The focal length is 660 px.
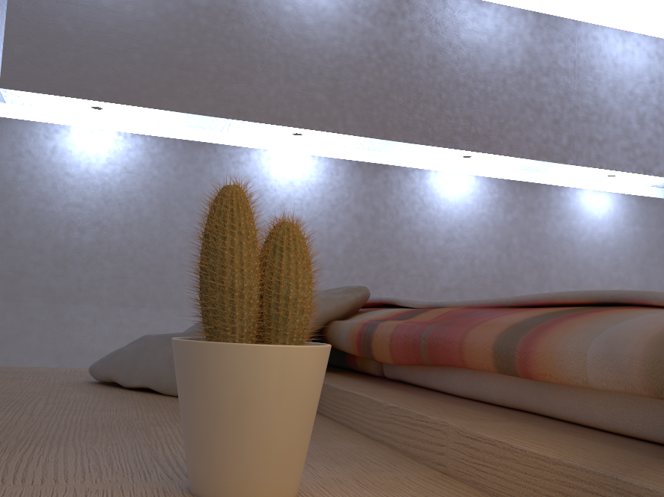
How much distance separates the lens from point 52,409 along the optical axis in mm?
988

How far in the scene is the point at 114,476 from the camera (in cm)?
61

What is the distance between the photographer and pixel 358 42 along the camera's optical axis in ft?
10.9

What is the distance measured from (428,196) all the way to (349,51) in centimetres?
88

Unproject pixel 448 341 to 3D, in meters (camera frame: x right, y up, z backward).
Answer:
(0.15, -0.12, -0.88)

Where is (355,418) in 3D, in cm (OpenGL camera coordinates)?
(3, -24, -94)

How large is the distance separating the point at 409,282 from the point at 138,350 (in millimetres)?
2359

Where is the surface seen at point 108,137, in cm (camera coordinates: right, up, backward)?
(-105, 52, -311)

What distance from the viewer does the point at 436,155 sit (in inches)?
142

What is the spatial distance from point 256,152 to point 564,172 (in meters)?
1.79

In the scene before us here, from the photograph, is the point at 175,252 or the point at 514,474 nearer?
the point at 514,474

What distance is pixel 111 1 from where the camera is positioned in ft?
9.69

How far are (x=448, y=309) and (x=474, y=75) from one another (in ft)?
8.80

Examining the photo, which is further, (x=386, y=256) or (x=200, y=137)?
(x=386, y=256)

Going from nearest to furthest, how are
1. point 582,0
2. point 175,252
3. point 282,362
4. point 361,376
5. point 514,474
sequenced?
point 282,362 → point 514,474 → point 361,376 → point 175,252 → point 582,0

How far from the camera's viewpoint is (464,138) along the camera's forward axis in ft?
11.4

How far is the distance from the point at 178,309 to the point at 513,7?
2.40m

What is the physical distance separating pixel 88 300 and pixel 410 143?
1.74 m

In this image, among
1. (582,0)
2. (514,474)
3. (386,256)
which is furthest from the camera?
(582,0)

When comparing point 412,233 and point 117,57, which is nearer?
point 117,57

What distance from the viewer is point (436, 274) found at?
3604mm

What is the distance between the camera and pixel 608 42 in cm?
384

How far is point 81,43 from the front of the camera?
289cm
